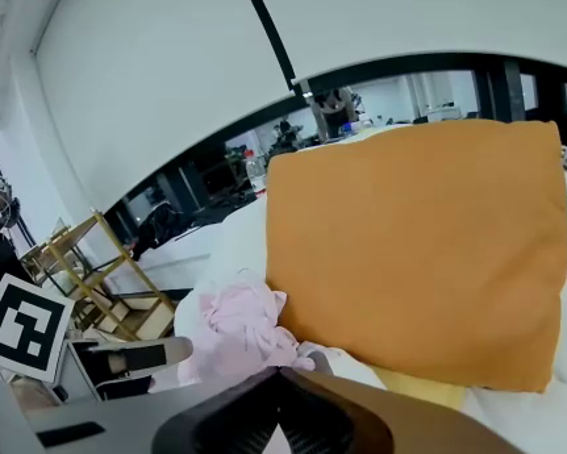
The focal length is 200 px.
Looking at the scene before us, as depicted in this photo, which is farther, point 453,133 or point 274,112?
point 274,112

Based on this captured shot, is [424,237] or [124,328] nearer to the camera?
[424,237]

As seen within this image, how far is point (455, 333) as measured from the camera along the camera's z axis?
16.4cm

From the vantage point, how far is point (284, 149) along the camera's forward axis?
601 millimetres

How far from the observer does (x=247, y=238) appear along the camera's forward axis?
1.560ft

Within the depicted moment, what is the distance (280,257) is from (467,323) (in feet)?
0.996

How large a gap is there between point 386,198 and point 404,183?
0.096 ft

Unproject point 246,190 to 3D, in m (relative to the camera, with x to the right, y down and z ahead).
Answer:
(-0.206, -0.210, 1.124)

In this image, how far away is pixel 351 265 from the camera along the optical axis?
10.43 inches

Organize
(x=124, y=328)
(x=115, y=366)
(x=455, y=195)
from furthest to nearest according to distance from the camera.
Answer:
1. (x=124, y=328)
2. (x=455, y=195)
3. (x=115, y=366)

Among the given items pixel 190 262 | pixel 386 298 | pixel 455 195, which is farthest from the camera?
pixel 190 262

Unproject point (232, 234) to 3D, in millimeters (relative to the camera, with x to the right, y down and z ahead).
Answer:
(-130, 18, 498)

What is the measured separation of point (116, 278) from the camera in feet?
4.077

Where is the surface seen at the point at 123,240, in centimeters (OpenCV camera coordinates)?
(-141.2, 5.9, 149.0)

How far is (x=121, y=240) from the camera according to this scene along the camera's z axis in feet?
4.870

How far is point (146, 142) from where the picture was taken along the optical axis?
889mm

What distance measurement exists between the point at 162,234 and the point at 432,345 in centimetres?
119.6

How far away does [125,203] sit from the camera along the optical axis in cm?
150.9

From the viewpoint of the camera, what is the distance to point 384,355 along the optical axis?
0.230 metres

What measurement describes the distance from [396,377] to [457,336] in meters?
0.129

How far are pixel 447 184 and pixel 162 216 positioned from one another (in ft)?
4.130

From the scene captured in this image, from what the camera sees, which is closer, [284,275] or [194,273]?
[284,275]

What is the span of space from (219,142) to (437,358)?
126.2cm
